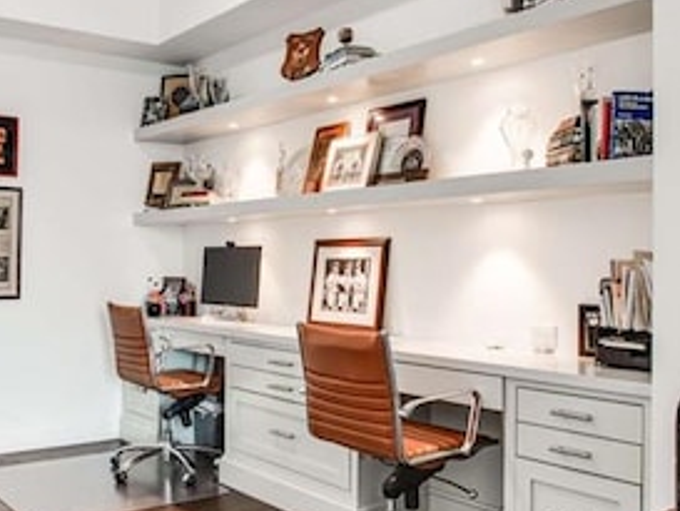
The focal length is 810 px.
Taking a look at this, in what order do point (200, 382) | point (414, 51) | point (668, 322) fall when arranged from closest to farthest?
point (668, 322)
point (414, 51)
point (200, 382)

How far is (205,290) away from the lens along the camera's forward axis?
5.10m

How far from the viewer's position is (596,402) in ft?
8.62

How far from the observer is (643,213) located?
10.0 ft

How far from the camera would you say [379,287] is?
4.05 meters

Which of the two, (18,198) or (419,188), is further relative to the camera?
(18,198)

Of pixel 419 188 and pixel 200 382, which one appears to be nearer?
pixel 419 188

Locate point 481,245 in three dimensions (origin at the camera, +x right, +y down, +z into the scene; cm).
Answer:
(61, -4, 363)

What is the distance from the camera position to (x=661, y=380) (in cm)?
238

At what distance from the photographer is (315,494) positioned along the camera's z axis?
3.62 metres

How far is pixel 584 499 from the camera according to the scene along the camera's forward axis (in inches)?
105

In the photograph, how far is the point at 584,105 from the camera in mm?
3055

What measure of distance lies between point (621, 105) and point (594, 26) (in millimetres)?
339

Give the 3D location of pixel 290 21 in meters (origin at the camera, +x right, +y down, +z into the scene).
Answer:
(-0.29, -1.30, 4.60)

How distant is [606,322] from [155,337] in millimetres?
2740

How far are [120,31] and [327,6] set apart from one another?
51.7 inches

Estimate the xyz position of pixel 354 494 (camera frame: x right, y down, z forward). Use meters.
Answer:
(0.06, 1.03, 3.44)

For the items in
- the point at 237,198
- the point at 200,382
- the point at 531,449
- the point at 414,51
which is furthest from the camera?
the point at 237,198

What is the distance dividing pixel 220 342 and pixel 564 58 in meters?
2.17

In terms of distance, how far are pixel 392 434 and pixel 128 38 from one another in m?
3.16

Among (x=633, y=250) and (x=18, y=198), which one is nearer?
(x=633, y=250)

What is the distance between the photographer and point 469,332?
3.66 metres

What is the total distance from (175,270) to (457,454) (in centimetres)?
312
